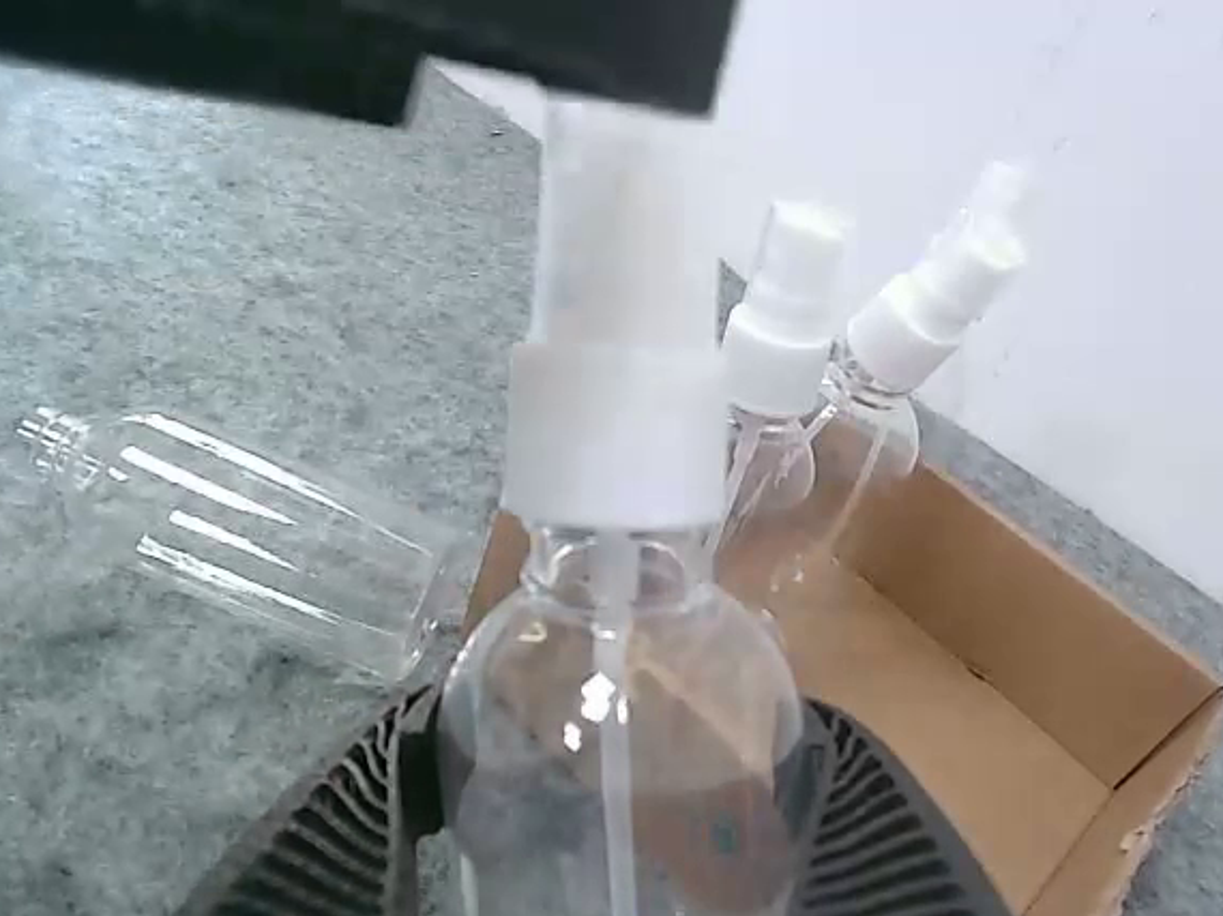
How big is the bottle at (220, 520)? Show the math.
True size ≈ 13.3 cm
Edges: (22, 437), (439, 612)
Size in pixels = sqrt((439 - 22)^2 + (612 - 437)^2) = 452 px
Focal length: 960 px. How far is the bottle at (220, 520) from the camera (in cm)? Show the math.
Distance = focal length * true size / size in pixels = 960 * 13.3 / 452 = 28.2 cm
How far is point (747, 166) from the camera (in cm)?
53.3
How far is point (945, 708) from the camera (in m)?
0.334
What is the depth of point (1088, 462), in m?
0.472
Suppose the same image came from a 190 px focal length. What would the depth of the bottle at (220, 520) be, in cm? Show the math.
Distance = focal length * true size / size in pixels = 190 * 13.3 / 452 = 5.6 cm
